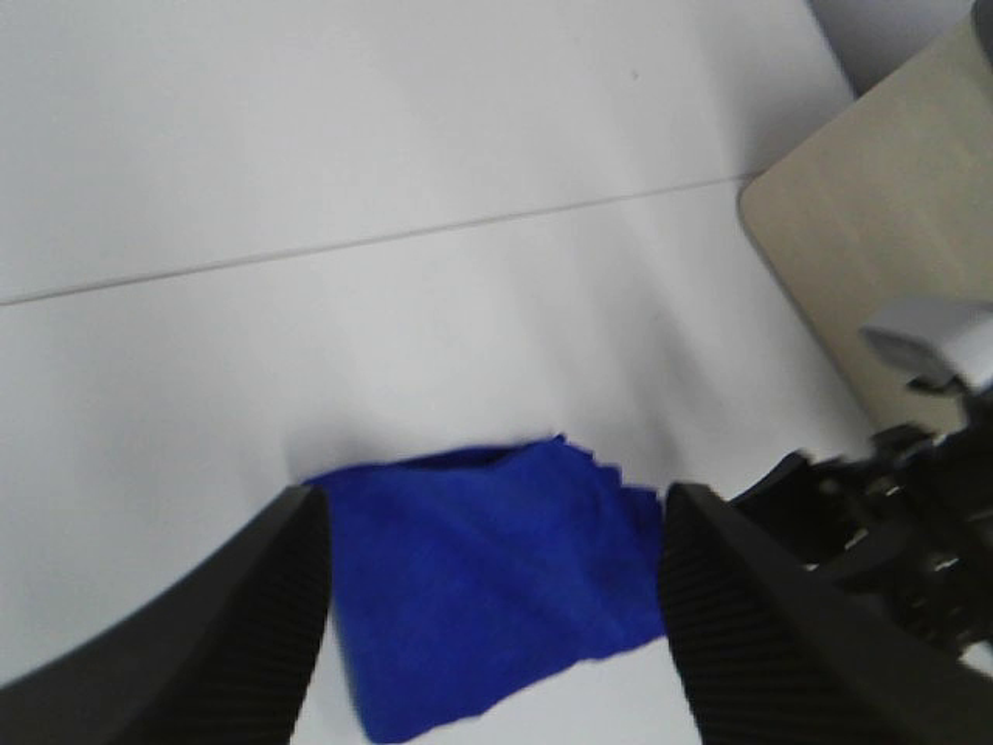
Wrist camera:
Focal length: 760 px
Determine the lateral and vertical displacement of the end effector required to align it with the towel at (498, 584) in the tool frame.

right 5 millimetres; down 152 millimetres

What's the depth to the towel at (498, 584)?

around 344 millimetres

